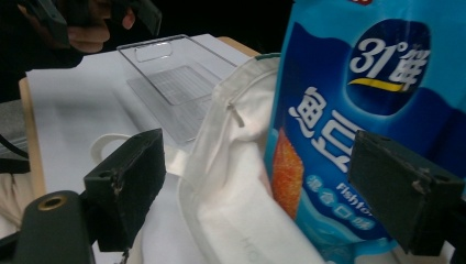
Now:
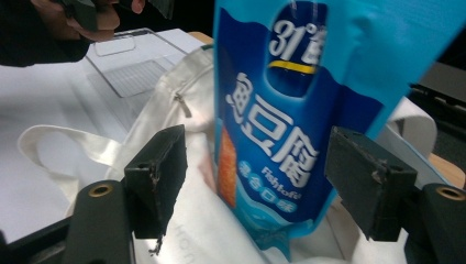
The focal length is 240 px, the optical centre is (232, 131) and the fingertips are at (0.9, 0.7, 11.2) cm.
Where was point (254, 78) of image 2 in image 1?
[330, 94]
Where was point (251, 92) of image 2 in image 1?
[323, 107]
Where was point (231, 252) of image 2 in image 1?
out of view
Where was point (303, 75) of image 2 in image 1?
[391, 93]
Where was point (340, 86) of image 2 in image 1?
[452, 110]
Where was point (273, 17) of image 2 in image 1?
[359, 34]
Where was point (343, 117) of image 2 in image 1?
[450, 142]
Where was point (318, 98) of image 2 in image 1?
[414, 119]
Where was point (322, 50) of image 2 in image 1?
[423, 69]
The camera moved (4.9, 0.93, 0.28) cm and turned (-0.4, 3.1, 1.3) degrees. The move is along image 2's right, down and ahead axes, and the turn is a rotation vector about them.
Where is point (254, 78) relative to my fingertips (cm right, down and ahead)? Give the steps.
Match in image 1: (330, 94)
Lens distortion: small
With the camera's turn undone = (330, 94) rotated by (0.4, -3.1, -1.3) degrees = (314, 91)
Parallax in x = 314 - 254 = 60 px
Pixels from centre = 314 - 232 = 82 px
Depth = (focal length · move right - pixels from centre · move ahead) / parallax = (240 · 4.9 - 82 · 0.28) / 60 = (1176 - 22.96) / 60 = 1153.04 / 60 = 19.2 cm
Right of the camera = (x - centre x) · depth / focal length = (254 - 232) · 19.2 / 240 = 1.8 cm
Down from the camera = (y - centre y) · depth / focal length = (78 - 131) · 19.2 / 240 = -4.2 cm
Offset = (right, down, depth) - fingertips = (1.8, -4.2, 19.2) - (0.9, 0.7, 11.2) = (0.9, -4.9, 8.0) cm
Between the fingers? no
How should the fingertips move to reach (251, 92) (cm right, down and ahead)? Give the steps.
Match in image 1: (323, 107)
Lens distortion: small
With the camera's turn undone = (323, 107) rotated by (0.4, -3.1, -1.3) degrees = (308, 104)
Parallax in x = 308 - 251 = 57 px
Pixels from centre = 308 - 232 = 76 px
Depth = (focal length · move right - pixels from centre · move ahead) / parallax = (240 · 4.9 - 76 · 0.28) / 57 = (1176 - 21.28) / 57 = 1154.72 / 57 = 20.3 cm
Right of the camera = (x - centre x) · depth / focal length = (251 - 232) · 20.3 / 240 = 1.6 cm
Down from the camera = (y - centre y) · depth / focal length = (92 - 131) · 20.3 / 240 = -3.3 cm
Offset = (right, down, depth) - fingertips = (1.6, -3.3, 20.3) - (0.9, 0.7, 11.2) = (0.7, -4.0, 9.1) cm
Between the fingers? no
